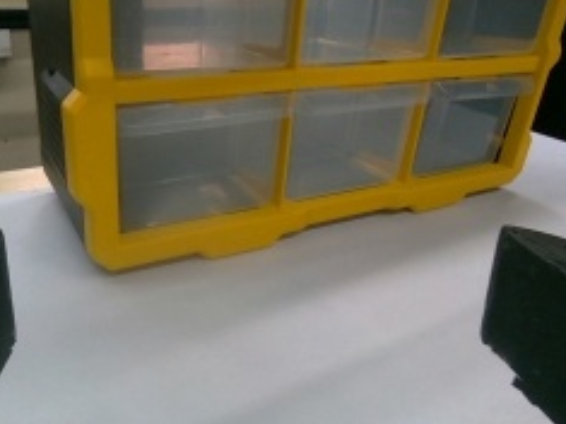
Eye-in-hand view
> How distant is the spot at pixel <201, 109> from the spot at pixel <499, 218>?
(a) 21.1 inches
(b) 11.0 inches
b
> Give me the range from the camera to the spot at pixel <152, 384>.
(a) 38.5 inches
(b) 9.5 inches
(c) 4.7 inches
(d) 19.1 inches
b
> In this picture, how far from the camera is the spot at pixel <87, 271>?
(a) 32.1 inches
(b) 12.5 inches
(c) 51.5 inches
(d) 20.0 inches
b
